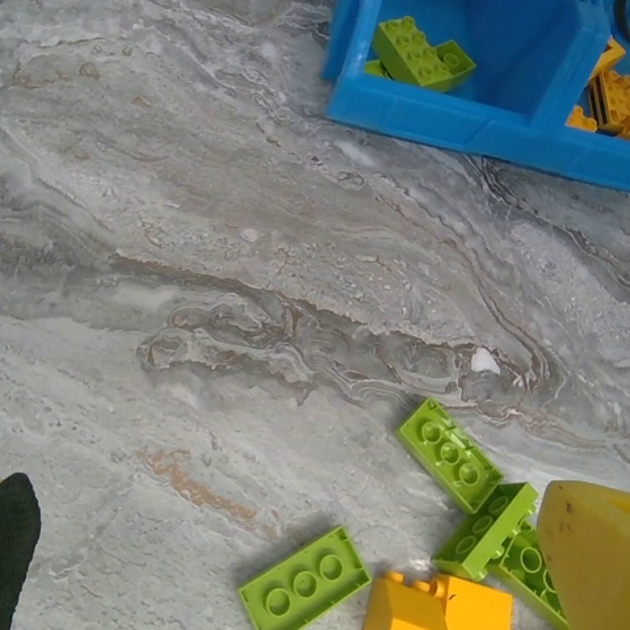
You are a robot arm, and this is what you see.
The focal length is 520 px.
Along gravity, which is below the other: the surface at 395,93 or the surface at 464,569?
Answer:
surface at 464,569
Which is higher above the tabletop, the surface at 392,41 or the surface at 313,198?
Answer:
surface at 392,41
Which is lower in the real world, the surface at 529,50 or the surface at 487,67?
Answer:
surface at 487,67
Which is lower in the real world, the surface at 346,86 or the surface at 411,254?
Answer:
surface at 411,254
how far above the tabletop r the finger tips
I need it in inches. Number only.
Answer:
7.8
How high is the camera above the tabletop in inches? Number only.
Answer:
11.6
